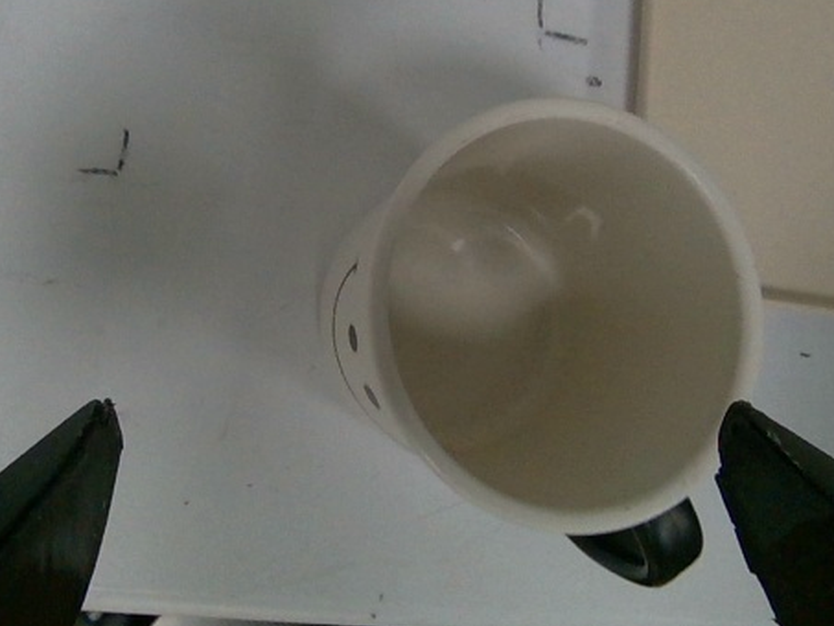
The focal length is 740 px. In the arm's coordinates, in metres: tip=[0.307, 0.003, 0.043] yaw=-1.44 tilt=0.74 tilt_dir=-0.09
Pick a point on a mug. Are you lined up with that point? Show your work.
Mug: at (560, 315)
Going straight down, the gripper lands at: (275, 398)
Error right in the picture: about 0.094 m
Error up in the picture: about 0.029 m
Picture right, in the arm's axes = (cos(yaw), sin(yaw)) = (cos(-1.44), sin(-1.44)) = (0.130, -0.991)
Picture up, in the arm's axes = (-sin(yaw), cos(yaw)) = (0.991, 0.130)
Move = error right * picture right + error up * picture up = 0.094 * (0.130, -0.991) + 0.029 * (0.991, 0.130) = (0.041, -0.089) m
Target = tip + move = (0.307, 0.003) + (0.041, -0.089) = (0.348, -0.086) m
Length of the move = sqrt(0.041^2 + (-0.089)^2) = 0.098 m
Lined up (within 0.02 m)? 0.098 >= 0.02, so no
